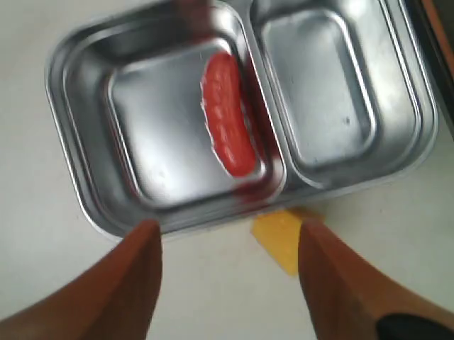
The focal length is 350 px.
Question: I'm about to grab the red sausage at (232, 146). How wide is it? (in cm)
Answer: 2.5 cm

Question: Longest side of the red sausage at (232, 146) — how long? (in cm)
Answer: 8.9 cm

